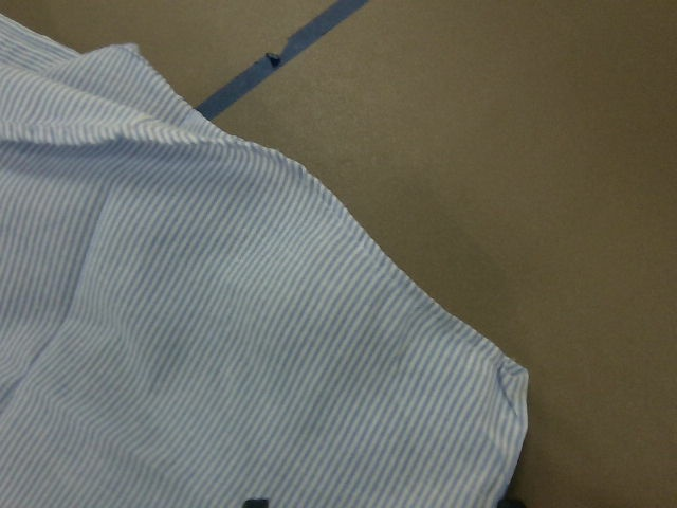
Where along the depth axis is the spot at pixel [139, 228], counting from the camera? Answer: I'd say 17.7 cm.
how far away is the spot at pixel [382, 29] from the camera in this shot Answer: I'd say 20.9 cm.
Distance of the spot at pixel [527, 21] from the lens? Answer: The depth is 20.0 cm.
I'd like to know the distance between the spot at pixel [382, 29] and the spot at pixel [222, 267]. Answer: The distance is about 12.2 cm.
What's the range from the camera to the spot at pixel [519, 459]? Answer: Close to 15.4 cm.
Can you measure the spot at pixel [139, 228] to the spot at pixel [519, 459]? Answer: I get 15.1 cm.
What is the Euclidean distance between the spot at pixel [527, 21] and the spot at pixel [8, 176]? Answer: Straight line: 21.9 cm.
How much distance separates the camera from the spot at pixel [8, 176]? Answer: The spot at pixel [8, 176] sits about 19.6 cm away.
